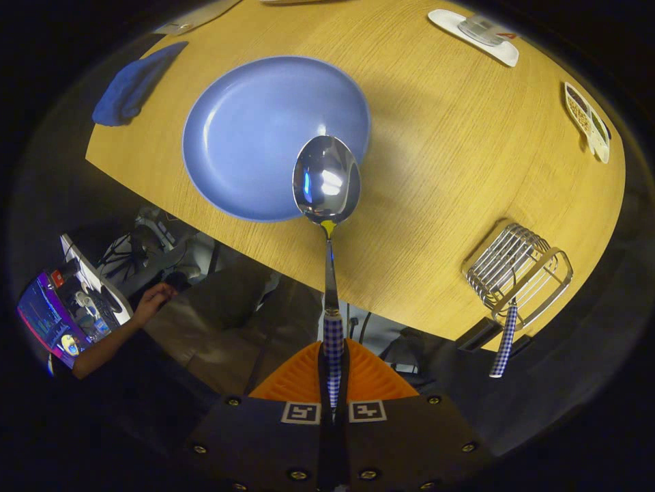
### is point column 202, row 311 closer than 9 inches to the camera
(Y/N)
N

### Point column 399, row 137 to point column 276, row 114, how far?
roughly 5 inches

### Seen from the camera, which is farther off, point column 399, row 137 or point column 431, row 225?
point column 431, row 225

